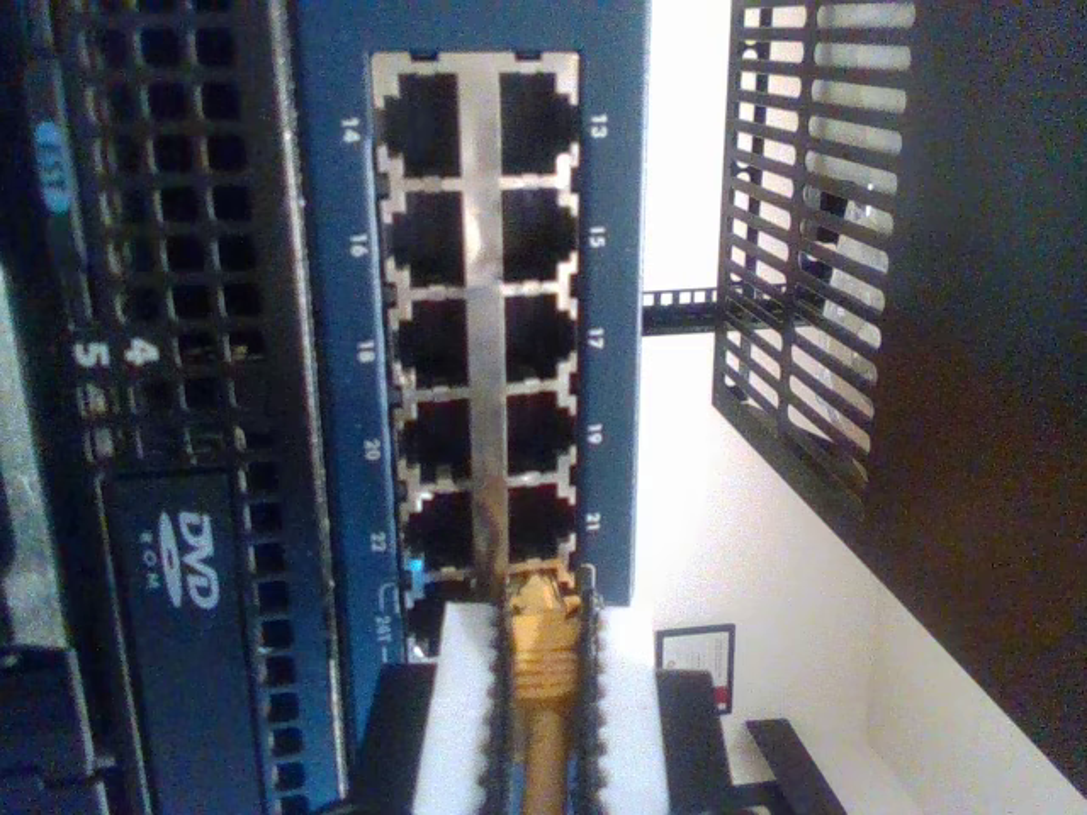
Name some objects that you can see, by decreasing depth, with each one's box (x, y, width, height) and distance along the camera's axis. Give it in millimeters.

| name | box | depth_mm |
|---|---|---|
| black vented metal panel | [713, 0, 374, 791] | 381 |
| black vented metal panel | [58, 0, 278, 813] | 123 |

